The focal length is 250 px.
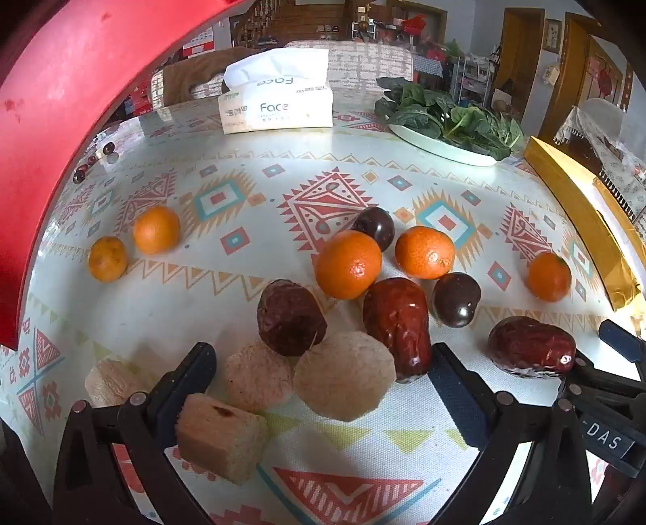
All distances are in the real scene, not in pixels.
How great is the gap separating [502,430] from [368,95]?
520 millimetres

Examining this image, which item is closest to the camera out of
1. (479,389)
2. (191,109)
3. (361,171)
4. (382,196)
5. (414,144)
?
(479,389)

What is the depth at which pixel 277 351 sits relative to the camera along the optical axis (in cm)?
9.7

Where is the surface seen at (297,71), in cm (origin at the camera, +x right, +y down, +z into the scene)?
(-3.0, -24.7, 23.0)

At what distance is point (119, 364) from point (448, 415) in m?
0.178

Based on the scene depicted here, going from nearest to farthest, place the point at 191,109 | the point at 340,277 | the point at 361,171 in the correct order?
the point at 340,277
the point at 361,171
the point at 191,109

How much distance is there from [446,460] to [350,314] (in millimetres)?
91

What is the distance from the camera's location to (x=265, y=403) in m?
0.085

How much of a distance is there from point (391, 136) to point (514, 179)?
17.0 centimetres

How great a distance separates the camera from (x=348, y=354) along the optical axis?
83 millimetres

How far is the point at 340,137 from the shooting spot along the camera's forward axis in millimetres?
252

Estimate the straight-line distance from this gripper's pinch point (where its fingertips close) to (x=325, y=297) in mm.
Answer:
22

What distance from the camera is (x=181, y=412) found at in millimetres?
68

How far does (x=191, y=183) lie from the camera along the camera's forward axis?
0.668 ft

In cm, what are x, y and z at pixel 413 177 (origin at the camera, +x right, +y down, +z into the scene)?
(8.3, -8.7, 20.5)

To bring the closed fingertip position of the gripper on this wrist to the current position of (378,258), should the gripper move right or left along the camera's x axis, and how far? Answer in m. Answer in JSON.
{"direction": "right", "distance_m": 0.027}

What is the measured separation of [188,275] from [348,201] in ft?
0.408

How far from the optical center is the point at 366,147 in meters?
0.238

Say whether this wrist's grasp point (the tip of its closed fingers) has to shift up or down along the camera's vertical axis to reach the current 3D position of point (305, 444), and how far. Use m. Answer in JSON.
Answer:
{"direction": "down", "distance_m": 0.039}

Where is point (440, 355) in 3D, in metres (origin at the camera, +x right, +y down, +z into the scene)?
(0.050, 0.035, 0.091)

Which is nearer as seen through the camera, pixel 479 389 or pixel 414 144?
pixel 479 389

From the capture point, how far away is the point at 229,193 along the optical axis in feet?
0.621

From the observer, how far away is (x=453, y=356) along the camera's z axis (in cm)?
8.8

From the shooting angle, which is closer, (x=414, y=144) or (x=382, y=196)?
(x=382, y=196)

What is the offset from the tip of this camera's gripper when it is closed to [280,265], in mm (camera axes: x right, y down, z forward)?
(-24, -39, 14)

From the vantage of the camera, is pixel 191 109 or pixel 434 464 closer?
pixel 434 464

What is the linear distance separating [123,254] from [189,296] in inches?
2.72
